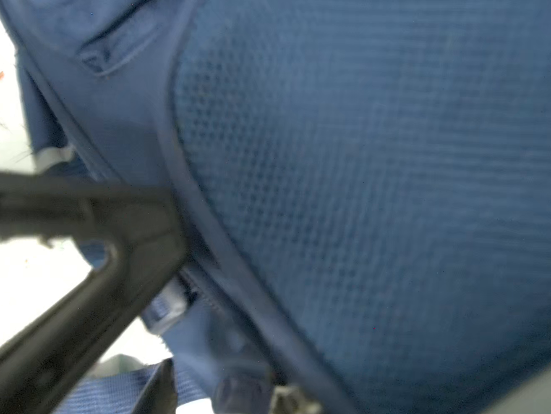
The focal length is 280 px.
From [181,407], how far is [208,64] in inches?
6.17

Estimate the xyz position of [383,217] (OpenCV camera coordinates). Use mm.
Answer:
(24, 2, 70)

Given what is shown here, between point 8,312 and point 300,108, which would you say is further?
point 8,312

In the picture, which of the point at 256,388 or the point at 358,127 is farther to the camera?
the point at 256,388

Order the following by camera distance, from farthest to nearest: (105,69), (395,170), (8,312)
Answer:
(8,312) > (105,69) > (395,170)

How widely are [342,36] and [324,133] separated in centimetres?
2.2

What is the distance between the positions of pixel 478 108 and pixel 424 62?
0.046ft

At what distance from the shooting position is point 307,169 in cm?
6.9

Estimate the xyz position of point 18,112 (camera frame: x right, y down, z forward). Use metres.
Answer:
(-0.227, -0.079, 0.215)

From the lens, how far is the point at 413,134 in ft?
0.223

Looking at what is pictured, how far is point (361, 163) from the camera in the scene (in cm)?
6.8

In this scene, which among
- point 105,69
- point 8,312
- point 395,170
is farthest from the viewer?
point 8,312

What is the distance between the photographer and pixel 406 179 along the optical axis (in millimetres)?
67

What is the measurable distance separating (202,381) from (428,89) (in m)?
0.112

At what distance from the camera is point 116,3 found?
84 mm

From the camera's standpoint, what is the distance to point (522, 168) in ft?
0.216

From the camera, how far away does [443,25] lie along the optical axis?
70 mm

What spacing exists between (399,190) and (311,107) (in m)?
0.026

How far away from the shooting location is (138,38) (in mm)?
83

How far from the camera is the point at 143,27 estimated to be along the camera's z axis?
0.083 metres

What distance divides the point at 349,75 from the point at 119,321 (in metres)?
0.075

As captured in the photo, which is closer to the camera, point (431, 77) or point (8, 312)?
point (431, 77)

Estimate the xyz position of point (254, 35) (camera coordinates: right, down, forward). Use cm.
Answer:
(-0.6, -4.0, 7.1)
